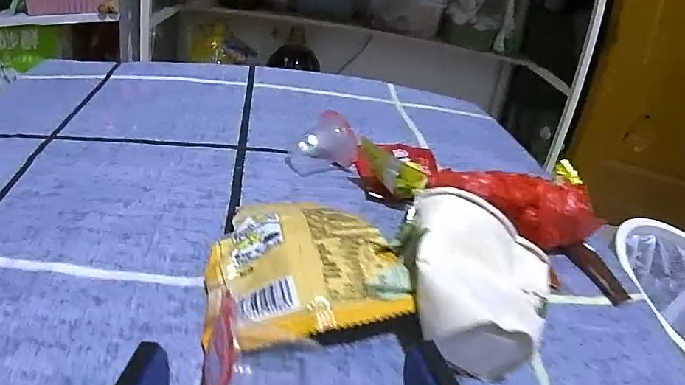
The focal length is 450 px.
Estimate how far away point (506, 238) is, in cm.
21.7
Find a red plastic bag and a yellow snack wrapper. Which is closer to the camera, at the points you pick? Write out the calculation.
Red plastic bag: at (550, 214), depth: about 26.7 cm
Yellow snack wrapper: at (300, 271), depth: about 19.9 cm
Comparison: 19.9 < 26.7
Answer: yellow snack wrapper
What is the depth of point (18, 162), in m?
0.30
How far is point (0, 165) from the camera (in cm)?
29.2
